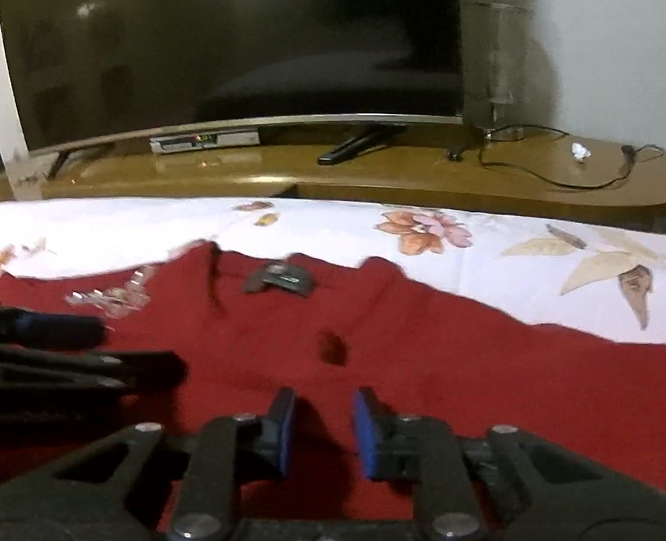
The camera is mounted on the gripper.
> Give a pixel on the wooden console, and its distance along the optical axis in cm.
(398, 173), 66.7 cm
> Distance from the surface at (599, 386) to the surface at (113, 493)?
Around 17.3 cm.
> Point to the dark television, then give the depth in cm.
(227, 20), 72.5 cm
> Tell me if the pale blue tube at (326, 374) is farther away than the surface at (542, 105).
Can't see any pale blue tube.
